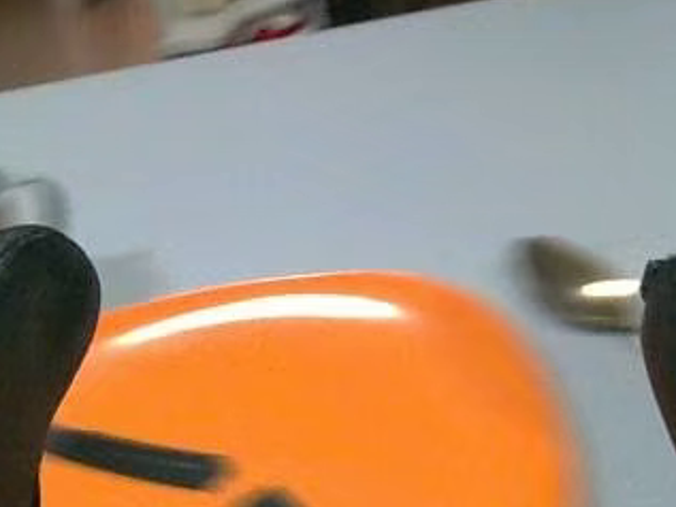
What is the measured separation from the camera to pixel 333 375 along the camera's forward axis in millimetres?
323

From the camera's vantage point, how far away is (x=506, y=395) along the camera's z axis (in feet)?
0.99

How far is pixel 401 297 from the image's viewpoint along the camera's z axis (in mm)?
354

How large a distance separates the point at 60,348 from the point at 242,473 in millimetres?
201

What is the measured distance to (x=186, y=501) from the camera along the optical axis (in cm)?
26.9

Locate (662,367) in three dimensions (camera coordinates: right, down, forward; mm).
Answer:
(35, 12, 97)

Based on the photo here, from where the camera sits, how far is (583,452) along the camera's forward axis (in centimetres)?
28.4

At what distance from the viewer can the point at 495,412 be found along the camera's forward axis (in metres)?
0.30

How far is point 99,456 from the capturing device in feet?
0.93

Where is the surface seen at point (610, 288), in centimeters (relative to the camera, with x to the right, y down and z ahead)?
(10.9, 1.4, 35.6)

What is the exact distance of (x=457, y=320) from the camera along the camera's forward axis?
0.34 metres

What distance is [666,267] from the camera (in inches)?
3.86

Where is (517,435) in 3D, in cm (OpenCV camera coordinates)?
(5.7, 5.9, 28.5)

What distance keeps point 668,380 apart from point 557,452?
0.19 m
